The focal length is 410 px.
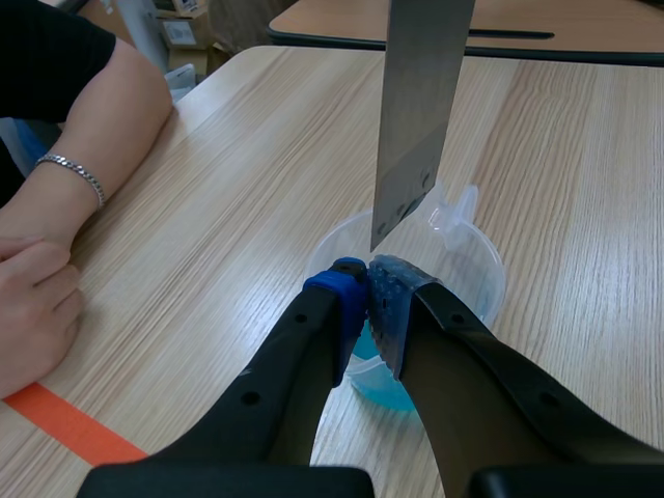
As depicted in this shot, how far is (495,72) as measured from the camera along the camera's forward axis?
1.521ft

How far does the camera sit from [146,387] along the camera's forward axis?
26.9cm

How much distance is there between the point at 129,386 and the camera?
0.891 ft

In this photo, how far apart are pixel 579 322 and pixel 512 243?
0.074m

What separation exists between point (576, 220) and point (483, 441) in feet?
0.941

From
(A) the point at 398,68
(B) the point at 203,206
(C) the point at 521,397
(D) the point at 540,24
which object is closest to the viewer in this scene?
(C) the point at 521,397

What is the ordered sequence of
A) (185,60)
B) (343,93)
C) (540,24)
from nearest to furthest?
(343,93), (540,24), (185,60)

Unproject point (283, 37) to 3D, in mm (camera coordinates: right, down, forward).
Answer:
(-77, -333, 614)

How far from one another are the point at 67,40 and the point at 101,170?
0.529ft

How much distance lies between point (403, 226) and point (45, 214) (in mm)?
294

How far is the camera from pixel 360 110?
1.478 feet

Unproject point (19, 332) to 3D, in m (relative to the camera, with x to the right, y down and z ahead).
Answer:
(-0.203, 0.048, 0.260)

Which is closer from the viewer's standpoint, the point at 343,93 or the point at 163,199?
the point at 163,199

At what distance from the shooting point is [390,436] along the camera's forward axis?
0.745ft

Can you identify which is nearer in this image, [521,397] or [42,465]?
[521,397]

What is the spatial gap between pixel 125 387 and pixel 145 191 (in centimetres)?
21.4

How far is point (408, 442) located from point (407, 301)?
15.3 cm

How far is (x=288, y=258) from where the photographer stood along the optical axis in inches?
12.78

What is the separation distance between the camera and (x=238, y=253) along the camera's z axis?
0.337 meters

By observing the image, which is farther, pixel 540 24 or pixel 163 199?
pixel 540 24

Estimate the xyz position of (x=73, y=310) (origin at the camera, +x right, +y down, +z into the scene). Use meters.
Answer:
(-0.192, 0.039, 0.298)

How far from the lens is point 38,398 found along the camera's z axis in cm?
27.5

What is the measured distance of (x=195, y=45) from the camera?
188.3 cm
